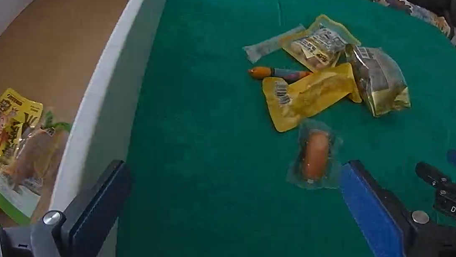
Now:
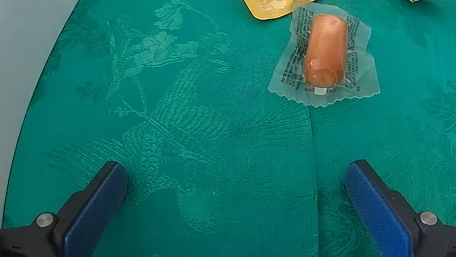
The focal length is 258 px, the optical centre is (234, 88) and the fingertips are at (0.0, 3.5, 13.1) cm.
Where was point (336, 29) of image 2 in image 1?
[323, 146]
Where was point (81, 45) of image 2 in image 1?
[155, 136]
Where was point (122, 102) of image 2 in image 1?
[193, 184]
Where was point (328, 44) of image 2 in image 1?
[317, 155]
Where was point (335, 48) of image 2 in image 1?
[320, 159]
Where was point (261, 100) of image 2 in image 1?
[278, 184]
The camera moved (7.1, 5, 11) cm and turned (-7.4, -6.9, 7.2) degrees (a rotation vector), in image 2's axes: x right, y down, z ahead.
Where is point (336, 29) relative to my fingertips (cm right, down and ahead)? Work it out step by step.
Same point in image 1: (323, 146)
Lens distortion: too large to triangulate
Depth ≈ 14.4 cm
Right of the camera ≈ 6.1 cm
Down from the camera ≈ -3.6 cm
From the fingertips = (right, down, depth) - fingertips = (6.1, -3.6, 14.4) - (0.0, 3.5, 13.1) = (6.1, -7.1, 1.3) cm
Would the fingertips close on that exact spot? no
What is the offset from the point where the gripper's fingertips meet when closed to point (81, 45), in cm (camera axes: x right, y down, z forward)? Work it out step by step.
Same point in image 1: (155, 136)
Lens distortion: too large to triangulate
Depth ≈ 16.7 cm
Right of the camera ≈ -11.4 cm
Down from the camera ≈ -3.2 cm
From the fingertips = (right, down, depth) - fingertips = (-11.4, -3.2, 16.7) - (0.0, 3.5, 13.1) = (-11.4, -6.7, 3.6) cm
Would the fingertips close on that exact spot? no
